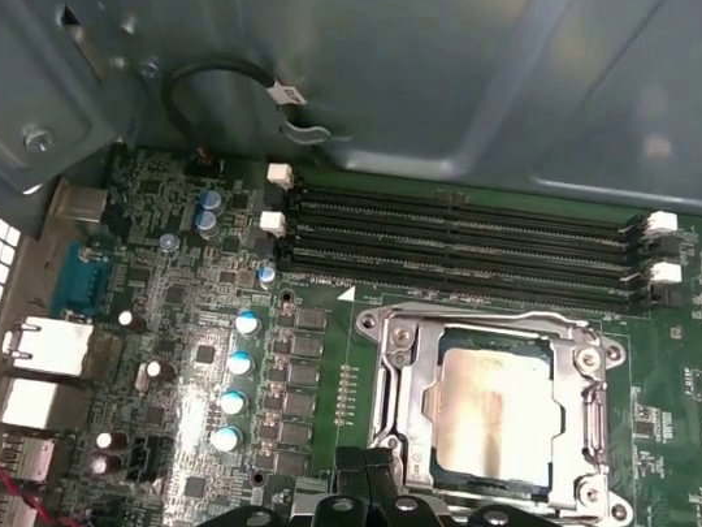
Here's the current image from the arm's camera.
Question: Which of point (520, 13) and the lowered cpu cover near (403, 368) is the camera farther from?
A) point (520, 13) B) the lowered cpu cover near (403, 368)
Answer: B)

Question: Report the depth value at point (144, 259).
A) 19.9 centimeters B) 28.7 centimeters C) 41.5 centimeters D) 59.9 centimeters
Answer: A)

Question: Give me the range from the camera to point (456, 301).
A) 66.8 centimeters B) 20.0 centimeters C) 122.0 centimeters D) 36.6 centimeters
Answer: B)

Question: Compute the norm of the vector from point (144, 259) to point (339, 357).
A) 4.4 centimeters B) 8.5 centimeters
Answer: B)

Question: Estimate the camera's range to point (339, 357).
A) 4.3 centimeters B) 2.1 centimeters C) 9.1 centimeters D) 19.1 centimeters
Answer: D)

Question: Please report the distance between the lens and point (583, 190).
A) 13.1 centimeters B) 21.3 centimeters
Answer: B)

